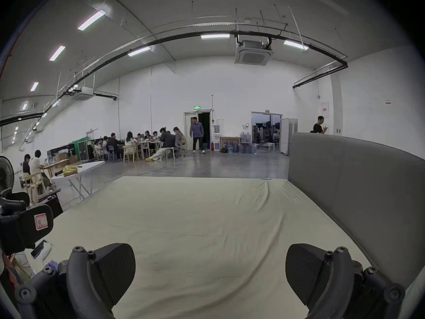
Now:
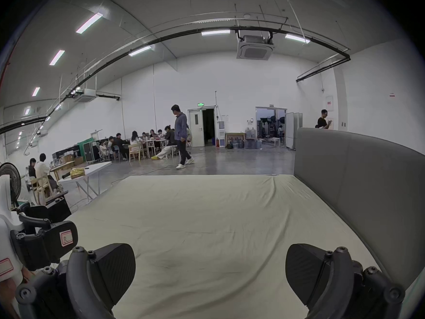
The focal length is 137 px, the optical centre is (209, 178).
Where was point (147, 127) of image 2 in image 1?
[143, 129]
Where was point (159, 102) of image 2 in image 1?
[155, 103]
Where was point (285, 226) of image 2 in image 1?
[279, 230]
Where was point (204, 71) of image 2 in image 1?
[202, 74]
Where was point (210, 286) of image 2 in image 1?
[202, 290]
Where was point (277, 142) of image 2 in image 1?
[272, 148]
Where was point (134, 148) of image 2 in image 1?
[129, 149]
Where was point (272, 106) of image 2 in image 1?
[268, 112]
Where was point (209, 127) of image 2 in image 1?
[204, 130]
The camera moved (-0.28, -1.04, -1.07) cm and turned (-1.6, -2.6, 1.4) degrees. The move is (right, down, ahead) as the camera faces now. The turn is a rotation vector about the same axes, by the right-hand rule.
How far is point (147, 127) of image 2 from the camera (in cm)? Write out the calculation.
Match in image 1: (143, 129)
Lens distortion: too large to triangulate
Depth by eye ≈ 707.2 cm
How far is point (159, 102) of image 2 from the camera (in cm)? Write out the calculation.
Match in image 1: (155, 103)
Lens distortion: too large to triangulate
Depth by eye ≈ 648.1 cm
